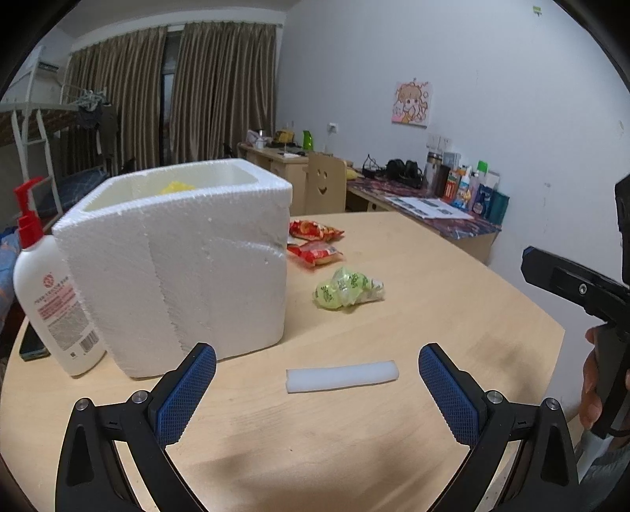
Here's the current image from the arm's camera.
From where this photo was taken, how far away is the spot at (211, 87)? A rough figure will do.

about 8 ft

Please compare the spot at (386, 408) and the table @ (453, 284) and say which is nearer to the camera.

the spot at (386, 408)

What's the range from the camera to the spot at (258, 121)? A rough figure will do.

about 10 ft

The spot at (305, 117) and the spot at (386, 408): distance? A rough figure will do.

about 9 ft

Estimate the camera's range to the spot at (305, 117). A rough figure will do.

about 7 ft

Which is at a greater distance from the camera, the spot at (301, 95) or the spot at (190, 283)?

the spot at (301, 95)

